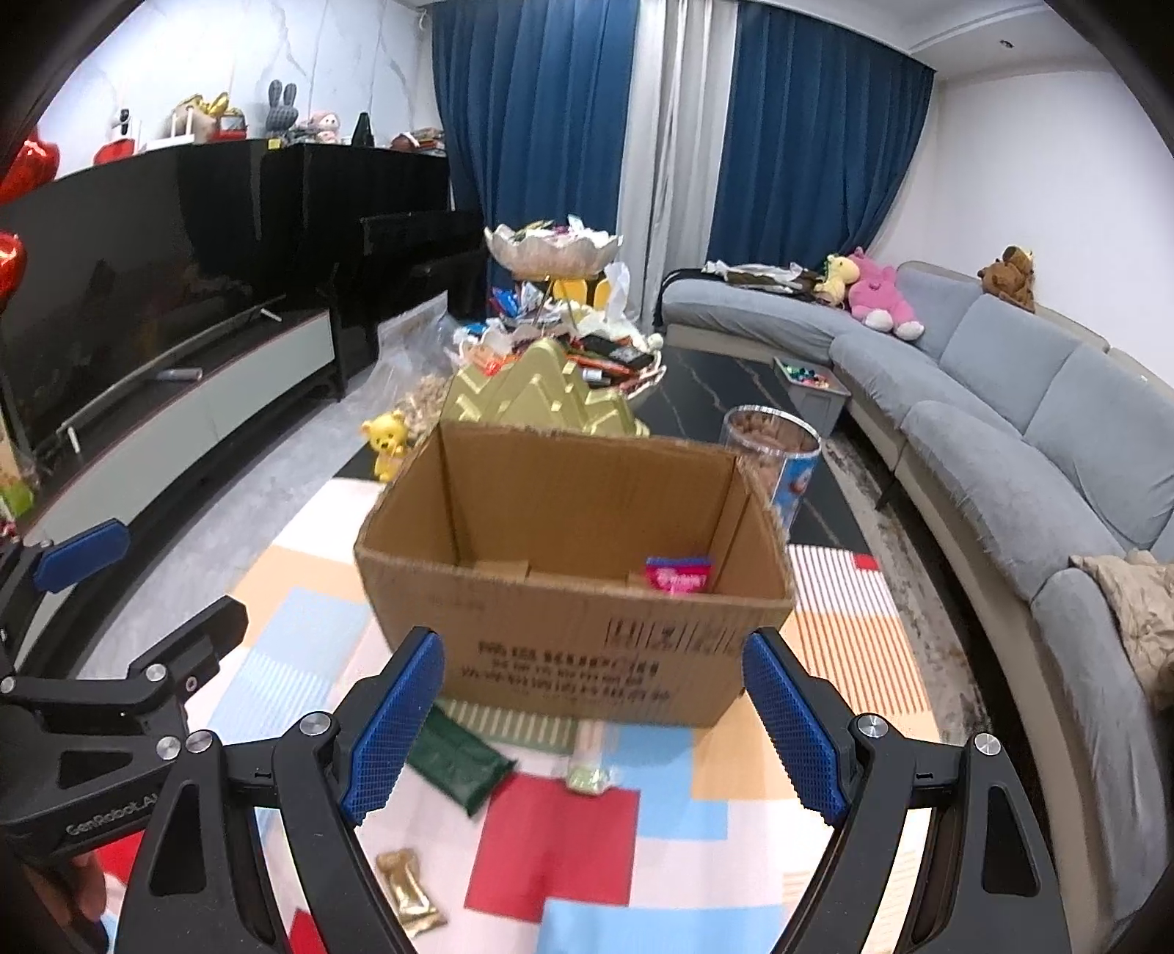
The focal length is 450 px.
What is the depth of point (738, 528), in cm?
31.8
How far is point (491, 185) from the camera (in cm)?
210.4
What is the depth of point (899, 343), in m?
1.69
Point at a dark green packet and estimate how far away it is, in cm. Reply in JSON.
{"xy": [450, 756], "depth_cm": 25.8}
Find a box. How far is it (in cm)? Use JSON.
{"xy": [511, 541], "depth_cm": 38.9}
